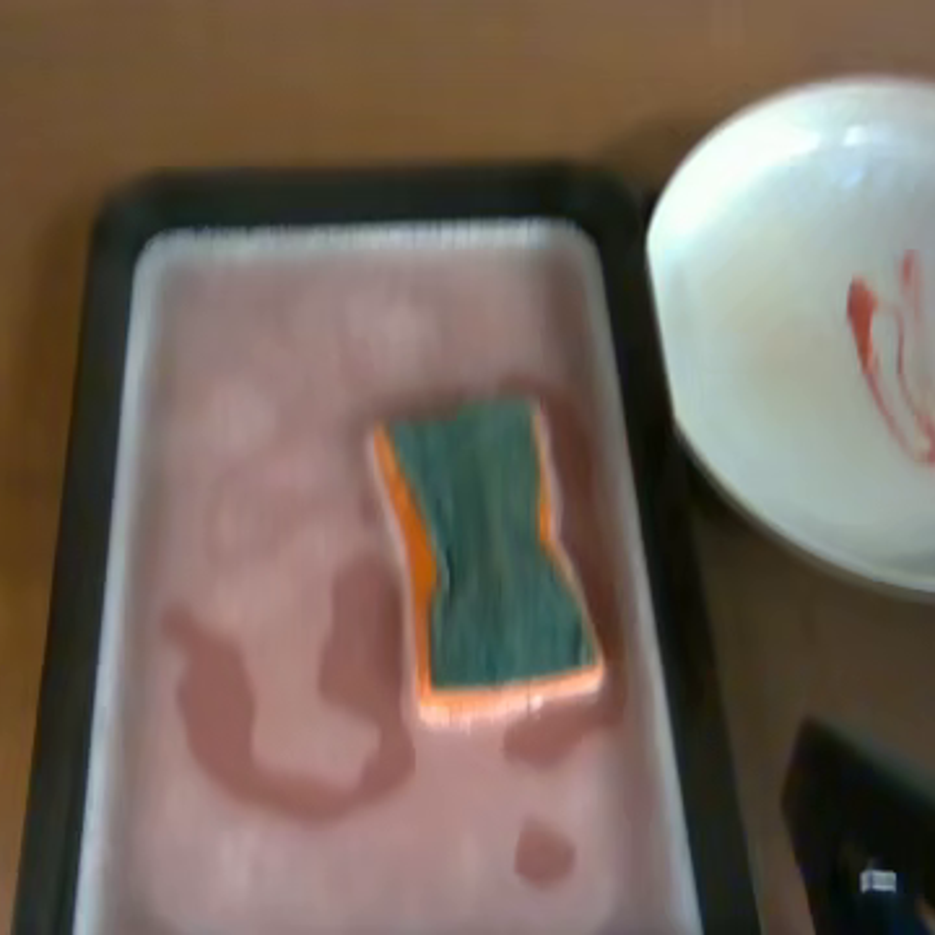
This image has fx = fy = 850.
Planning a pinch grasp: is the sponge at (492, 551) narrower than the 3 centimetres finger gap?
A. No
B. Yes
A.

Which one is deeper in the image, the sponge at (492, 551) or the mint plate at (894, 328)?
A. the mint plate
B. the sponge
A.

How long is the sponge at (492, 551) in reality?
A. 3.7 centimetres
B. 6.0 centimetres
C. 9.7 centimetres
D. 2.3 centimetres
C.

